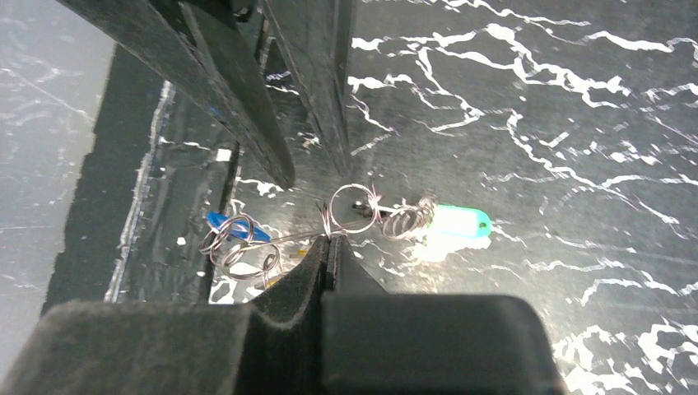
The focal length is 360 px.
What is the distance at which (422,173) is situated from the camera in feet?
0.887

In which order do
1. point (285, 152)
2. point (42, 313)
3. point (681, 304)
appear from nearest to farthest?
point (285, 152) < point (681, 304) < point (42, 313)

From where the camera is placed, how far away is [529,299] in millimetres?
254

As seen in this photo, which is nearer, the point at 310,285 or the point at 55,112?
the point at 310,285

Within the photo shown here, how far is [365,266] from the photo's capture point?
0.263 meters

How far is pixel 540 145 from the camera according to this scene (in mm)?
268

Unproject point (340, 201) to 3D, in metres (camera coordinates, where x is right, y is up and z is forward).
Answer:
(-0.007, 0.000, 0.271)

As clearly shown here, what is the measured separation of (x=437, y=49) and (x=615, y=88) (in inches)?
5.47

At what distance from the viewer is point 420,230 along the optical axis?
26.4cm

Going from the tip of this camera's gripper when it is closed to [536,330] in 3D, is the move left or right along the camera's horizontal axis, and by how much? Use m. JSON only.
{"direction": "right", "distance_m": 0.025}

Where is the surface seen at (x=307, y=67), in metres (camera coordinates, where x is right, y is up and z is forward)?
(-0.013, 0.041, 0.109)

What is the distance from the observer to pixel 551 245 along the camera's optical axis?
25.8cm

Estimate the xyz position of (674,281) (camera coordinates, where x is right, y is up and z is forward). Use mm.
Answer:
(230, -57, 250)

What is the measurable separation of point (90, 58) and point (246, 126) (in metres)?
0.273

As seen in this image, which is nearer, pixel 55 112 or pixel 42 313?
pixel 42 313

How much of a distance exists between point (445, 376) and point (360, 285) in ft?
0.196

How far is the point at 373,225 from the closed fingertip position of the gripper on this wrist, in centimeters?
12.1

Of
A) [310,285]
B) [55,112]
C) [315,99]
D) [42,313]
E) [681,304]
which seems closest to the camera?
[310,285]

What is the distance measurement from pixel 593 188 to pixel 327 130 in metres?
0.233

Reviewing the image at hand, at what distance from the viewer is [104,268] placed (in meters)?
0.272

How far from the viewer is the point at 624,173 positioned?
0.262 meters

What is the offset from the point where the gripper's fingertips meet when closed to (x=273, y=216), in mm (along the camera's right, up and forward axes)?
(-50, 6, 123)

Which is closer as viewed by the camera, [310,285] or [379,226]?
[310,285]

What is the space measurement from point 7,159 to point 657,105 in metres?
0.516

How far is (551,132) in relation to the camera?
0.884 feet

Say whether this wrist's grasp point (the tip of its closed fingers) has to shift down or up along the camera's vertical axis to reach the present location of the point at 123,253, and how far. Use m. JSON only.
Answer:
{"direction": "down", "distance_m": 0.023}

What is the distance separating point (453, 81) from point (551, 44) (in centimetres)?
8.3
